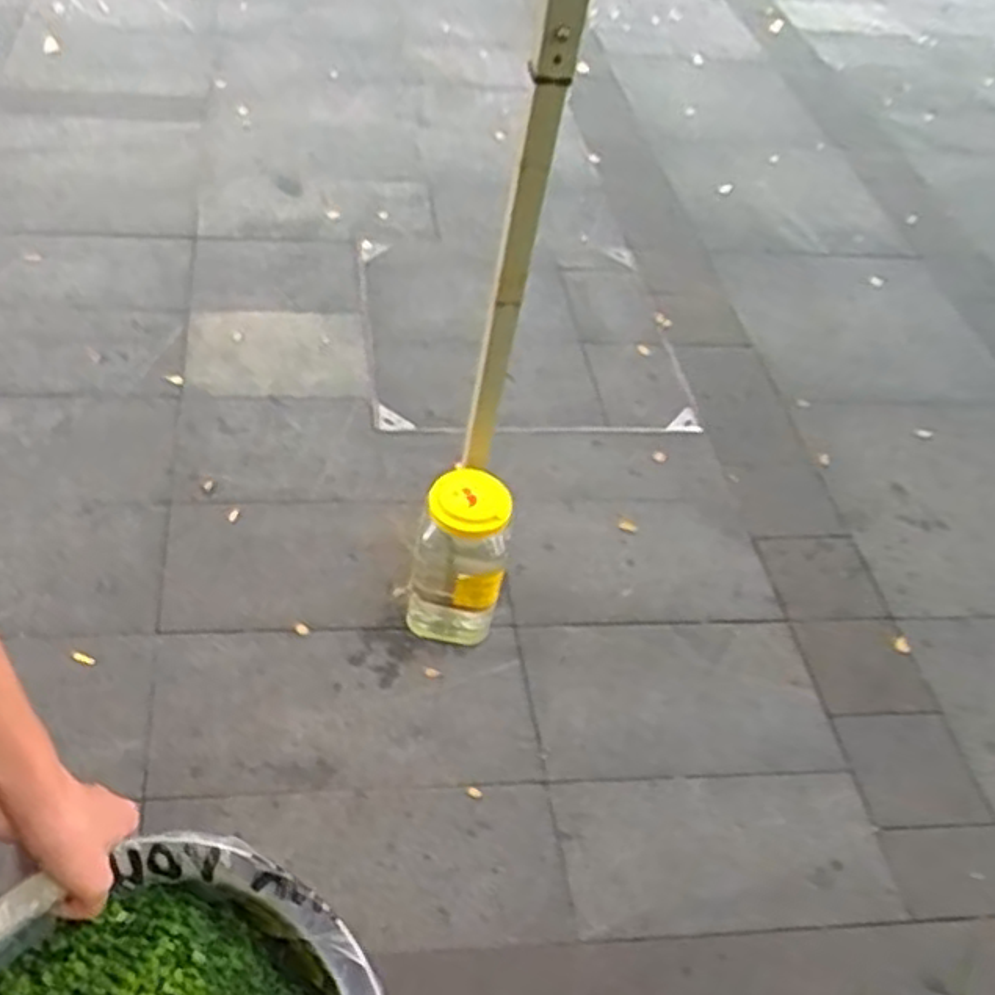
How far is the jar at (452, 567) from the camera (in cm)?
144.4
